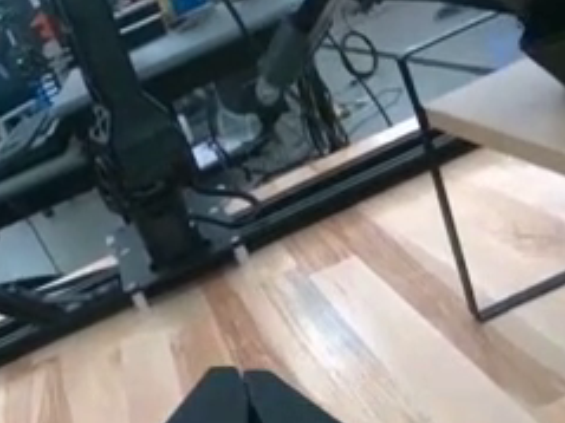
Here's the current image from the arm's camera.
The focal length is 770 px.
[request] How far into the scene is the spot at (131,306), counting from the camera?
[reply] 760 mm, roughly.
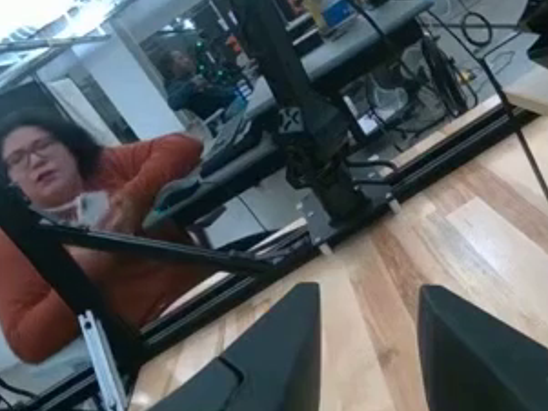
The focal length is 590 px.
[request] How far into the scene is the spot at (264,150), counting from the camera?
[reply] 1273 mm, roughly.
